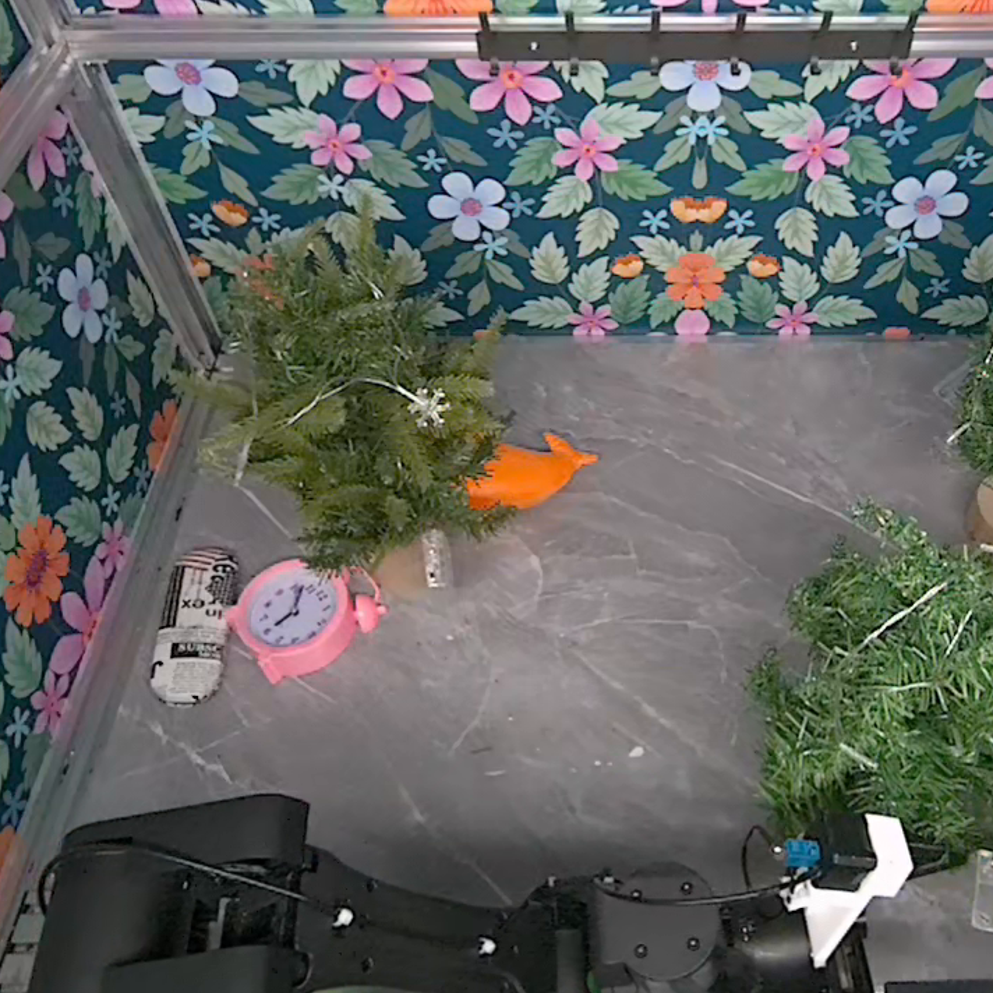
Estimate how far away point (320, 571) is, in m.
0.824
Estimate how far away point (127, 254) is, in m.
1.114
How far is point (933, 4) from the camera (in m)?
0.948
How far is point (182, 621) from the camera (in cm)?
95.3
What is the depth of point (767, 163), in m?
1.081
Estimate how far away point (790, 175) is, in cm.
109.9
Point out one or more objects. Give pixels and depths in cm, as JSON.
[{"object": "black hook rail", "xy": [493, 45], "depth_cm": 93.4}, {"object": "orange plush toy", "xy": [518, 476], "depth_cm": 106.0}]
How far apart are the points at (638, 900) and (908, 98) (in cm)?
80.6
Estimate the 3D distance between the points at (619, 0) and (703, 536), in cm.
52.6
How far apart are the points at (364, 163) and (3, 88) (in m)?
0.324
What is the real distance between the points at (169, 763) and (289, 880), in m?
0.521
